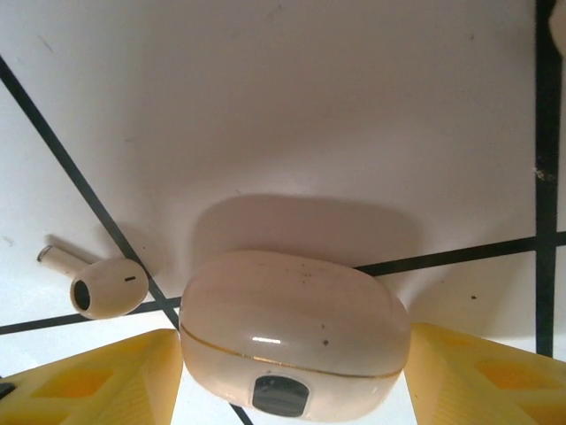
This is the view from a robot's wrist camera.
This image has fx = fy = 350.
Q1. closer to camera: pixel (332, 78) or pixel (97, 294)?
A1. I'd say pixel (332, 78).

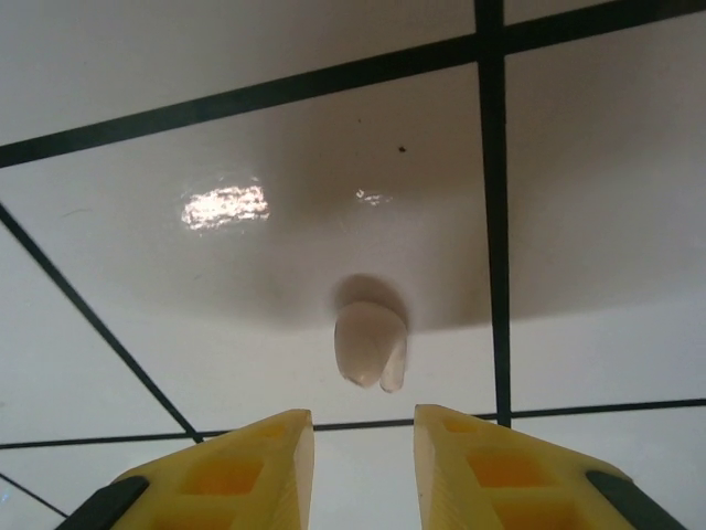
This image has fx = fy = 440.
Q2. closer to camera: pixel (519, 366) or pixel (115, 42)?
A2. I'd say pixel (115, 42).

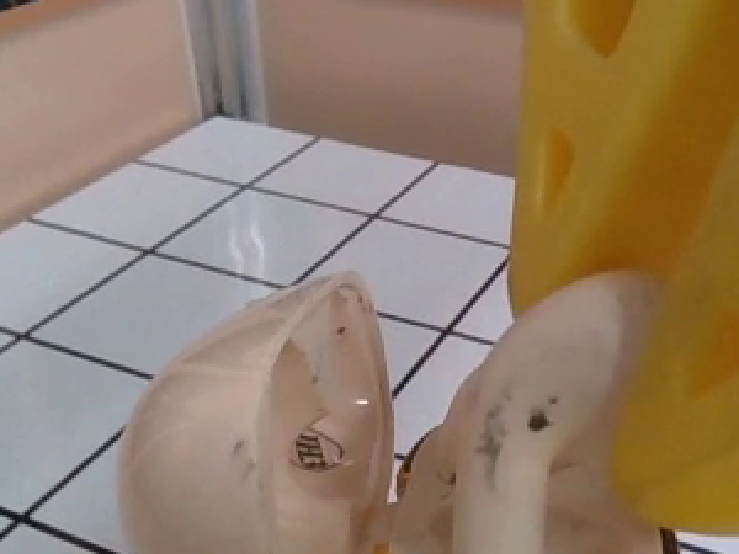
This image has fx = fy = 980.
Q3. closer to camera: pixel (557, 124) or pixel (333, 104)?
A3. I'd say pixel (557, 124).

